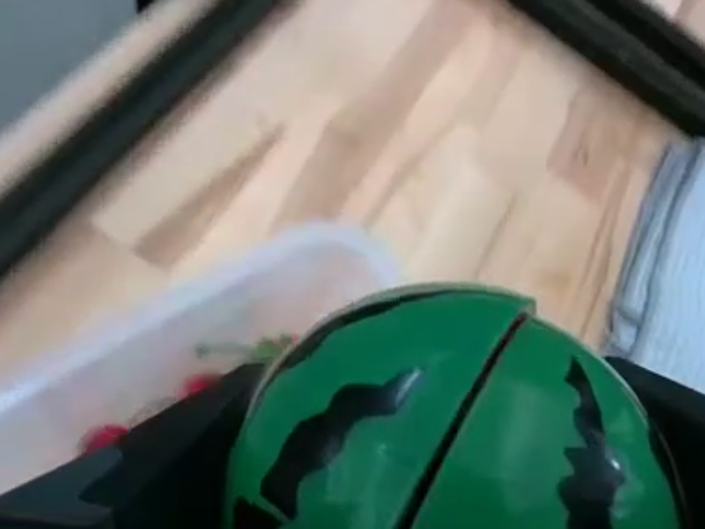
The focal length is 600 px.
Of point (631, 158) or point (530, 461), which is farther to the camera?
point (631, 158)

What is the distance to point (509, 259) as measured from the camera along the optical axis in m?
0.335

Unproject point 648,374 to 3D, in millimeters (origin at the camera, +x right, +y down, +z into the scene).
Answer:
(49, 18, 96)

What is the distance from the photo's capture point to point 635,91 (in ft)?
1.384

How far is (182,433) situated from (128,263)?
21.1 cm

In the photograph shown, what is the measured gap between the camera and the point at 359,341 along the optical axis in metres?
0.076

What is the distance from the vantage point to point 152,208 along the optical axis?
28.4cm

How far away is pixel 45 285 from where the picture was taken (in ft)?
0.842

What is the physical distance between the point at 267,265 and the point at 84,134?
0.422 feet

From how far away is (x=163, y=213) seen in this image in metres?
0.285

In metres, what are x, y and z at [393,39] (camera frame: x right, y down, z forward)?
(0.025, -0.138, 0.373)

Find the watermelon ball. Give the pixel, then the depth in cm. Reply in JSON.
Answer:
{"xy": [452, 454], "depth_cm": 6.5}

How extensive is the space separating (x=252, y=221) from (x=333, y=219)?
42 mm

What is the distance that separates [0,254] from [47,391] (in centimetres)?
10.0

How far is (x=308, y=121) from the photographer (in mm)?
330

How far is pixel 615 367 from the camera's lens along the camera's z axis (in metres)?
0.103

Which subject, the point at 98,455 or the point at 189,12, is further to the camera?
the point at 189,12

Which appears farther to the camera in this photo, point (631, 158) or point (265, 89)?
point (631, 158)
